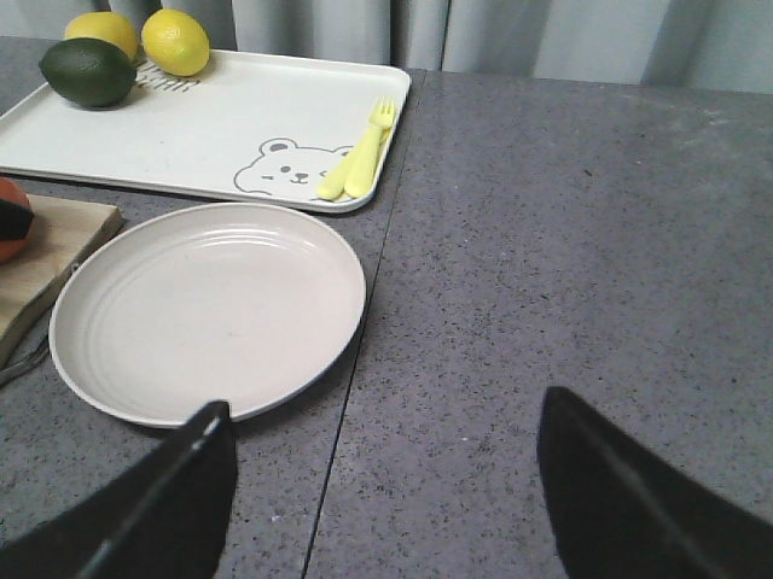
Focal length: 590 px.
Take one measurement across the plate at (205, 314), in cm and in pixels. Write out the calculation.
Actual size ≈ 19.3 cm
Opposite edges: (49, 331), (364, 297)
Apparent size = √((364 − 49)² + (331 − 297)²) = 317 px
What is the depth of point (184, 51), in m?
0.629
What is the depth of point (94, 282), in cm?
40.9
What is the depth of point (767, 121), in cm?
62.1
